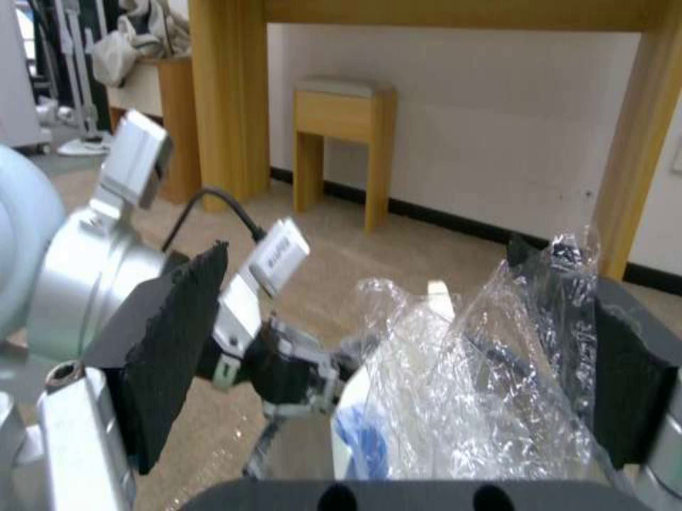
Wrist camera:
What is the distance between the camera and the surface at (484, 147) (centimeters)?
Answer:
132.0
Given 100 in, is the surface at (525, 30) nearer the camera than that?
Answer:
yes
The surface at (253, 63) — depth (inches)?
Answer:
60.3
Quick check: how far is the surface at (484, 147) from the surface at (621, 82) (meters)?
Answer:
0.420
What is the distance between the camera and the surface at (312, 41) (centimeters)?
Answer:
159.7
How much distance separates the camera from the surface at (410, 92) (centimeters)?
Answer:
142.0
